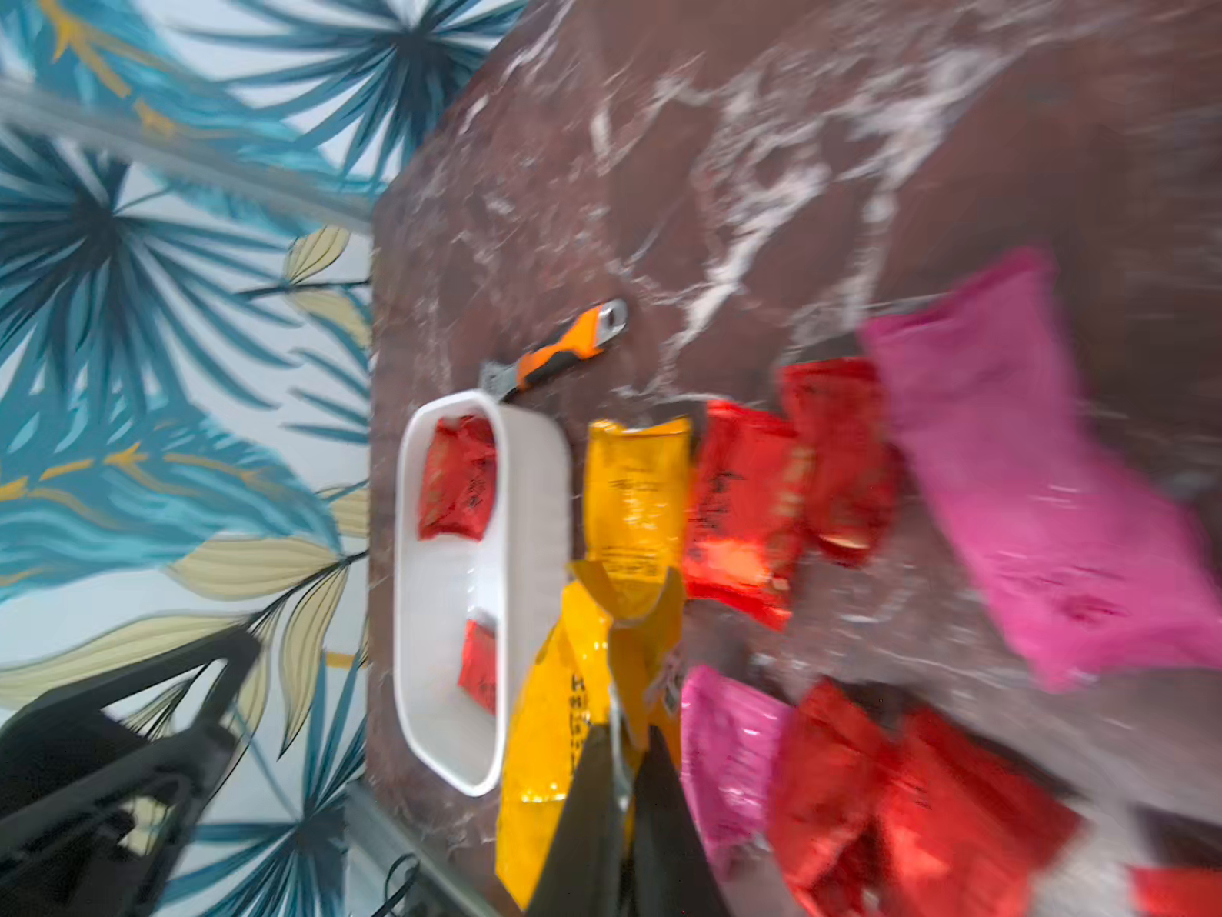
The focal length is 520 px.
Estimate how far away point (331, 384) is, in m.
0.722
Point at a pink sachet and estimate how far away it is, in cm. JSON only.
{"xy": [1081, 552], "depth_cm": 14.9}
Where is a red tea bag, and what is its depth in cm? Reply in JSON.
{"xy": [743, 536], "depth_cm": 23.8}
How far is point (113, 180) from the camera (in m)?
0.587
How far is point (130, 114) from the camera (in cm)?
57.6
